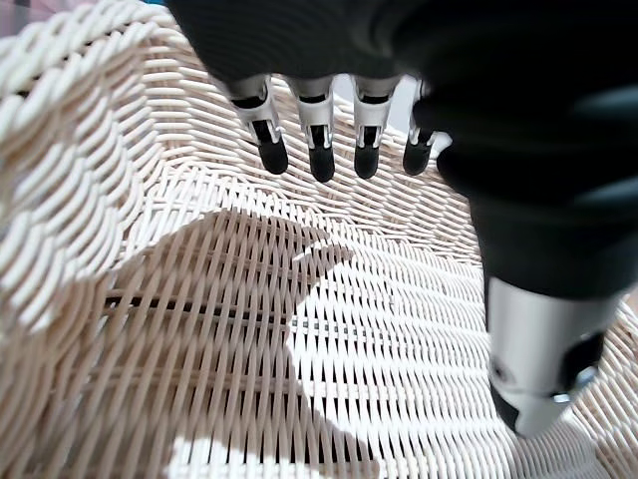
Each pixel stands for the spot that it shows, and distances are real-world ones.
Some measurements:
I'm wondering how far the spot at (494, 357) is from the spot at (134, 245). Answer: 13.8 centimeters
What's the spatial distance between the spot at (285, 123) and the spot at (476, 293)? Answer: 19.1 centimeters
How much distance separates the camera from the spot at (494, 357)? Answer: 7.3 centimeters
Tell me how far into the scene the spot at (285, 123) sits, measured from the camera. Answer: 18.4 centimeters
